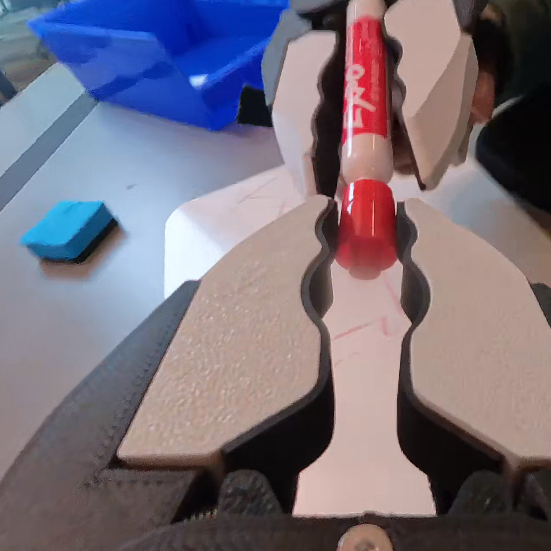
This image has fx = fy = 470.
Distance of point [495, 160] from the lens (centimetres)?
28.0 cm, roughly.
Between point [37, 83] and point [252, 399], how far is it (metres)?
Approximately 0.845 m.
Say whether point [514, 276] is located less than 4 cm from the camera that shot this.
Nope.
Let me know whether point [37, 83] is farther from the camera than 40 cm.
Yep.
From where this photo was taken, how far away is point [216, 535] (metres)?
0.056 m from the camera.
